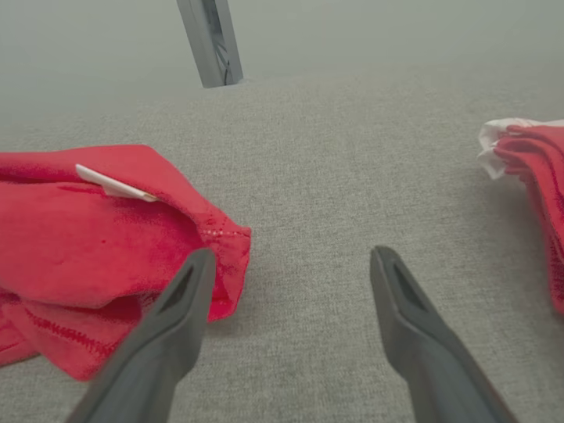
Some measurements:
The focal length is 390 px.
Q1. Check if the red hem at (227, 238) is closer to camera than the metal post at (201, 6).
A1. yep

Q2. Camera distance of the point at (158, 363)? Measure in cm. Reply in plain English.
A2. The camera sees the point at (158, 363) at a depth of 7.2 cm.

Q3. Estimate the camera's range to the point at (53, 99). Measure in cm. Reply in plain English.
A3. Measured from the camera, the point at (53, 99) is 66.7 cm away.

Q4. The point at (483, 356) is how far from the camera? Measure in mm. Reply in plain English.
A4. The point at (483, 356) sits 143 mm from the camera.

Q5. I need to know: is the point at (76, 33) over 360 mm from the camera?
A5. yep

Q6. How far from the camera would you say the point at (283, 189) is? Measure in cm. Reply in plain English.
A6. From where the picture was taken, the point at (283, 189) is about 22.6 cm away.

